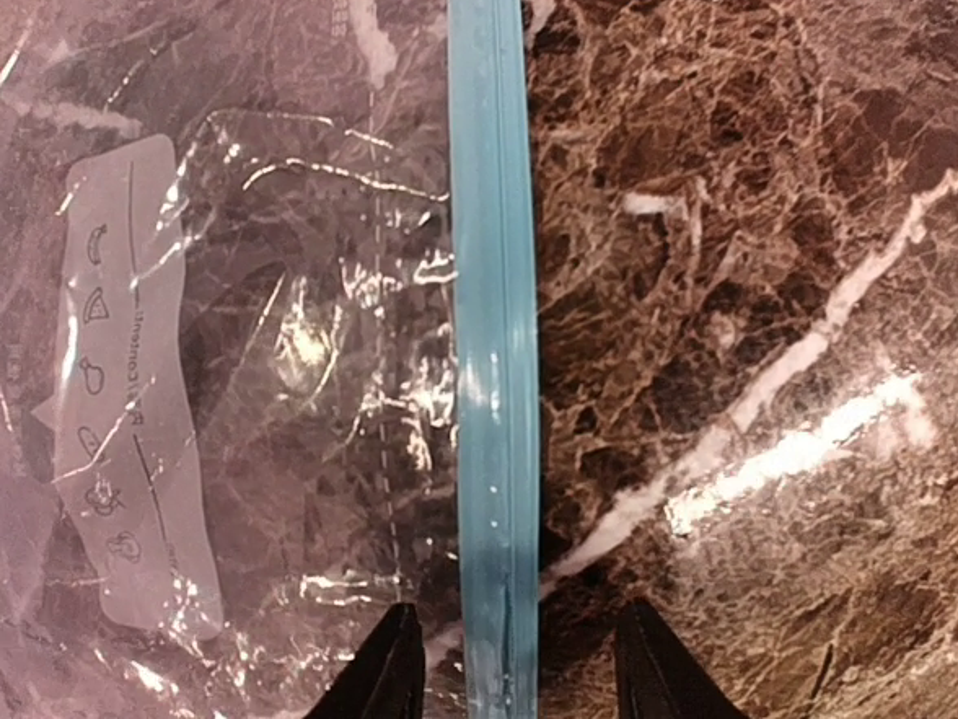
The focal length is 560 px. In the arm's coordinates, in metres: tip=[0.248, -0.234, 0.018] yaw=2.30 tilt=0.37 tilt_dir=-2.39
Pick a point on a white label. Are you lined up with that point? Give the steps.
White label: at (127, 481)
Where the gripper would land: (520, 615)
Offset right in the image: about -0.085 m
Offset up in the image: about 0.022 m
Image right, in the arm's axes = (cos(yaw), sin(yaw)) = (cos(2.30), sin(2.30)) = (-0.666, 0.746)
Image up, in the arm's axes = (-sin(yaw), cos(yaw)) = (-0.746, -0.666)
Move = offset right * image right + offset up * image up = -0.085 * (-0.666, 0.746) + 0.022 * (-0.746, -0.666) = (0.040, -0.078) m
New position = tip + move = (0.248, -0.234) + (0.040, -0.078) = (0.288, -0.312) m
Length of the move = sqrt(0.040^2 + (-0.078)^2) = 0.088 m
Lined up (within 0.02 m)? 0.088 >= 0.02, so no
